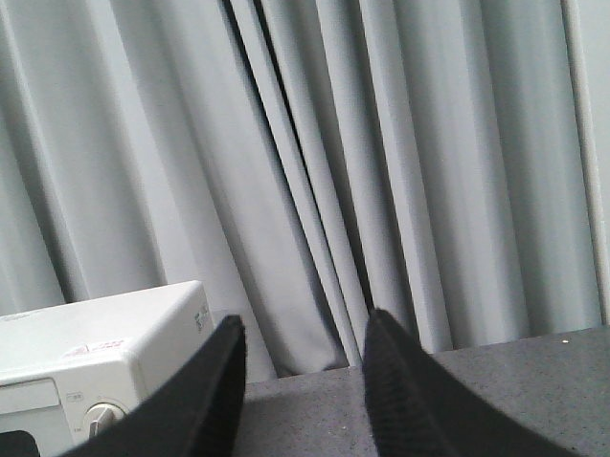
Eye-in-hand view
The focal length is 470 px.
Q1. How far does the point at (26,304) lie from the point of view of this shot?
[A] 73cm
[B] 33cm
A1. A

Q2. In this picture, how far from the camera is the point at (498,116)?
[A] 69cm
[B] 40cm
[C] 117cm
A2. A

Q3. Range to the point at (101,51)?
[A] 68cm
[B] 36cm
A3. A

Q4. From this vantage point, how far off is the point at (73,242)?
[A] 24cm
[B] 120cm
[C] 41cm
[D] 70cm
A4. D

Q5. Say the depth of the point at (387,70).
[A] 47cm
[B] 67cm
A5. B

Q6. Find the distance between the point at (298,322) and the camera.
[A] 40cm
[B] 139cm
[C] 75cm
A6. C

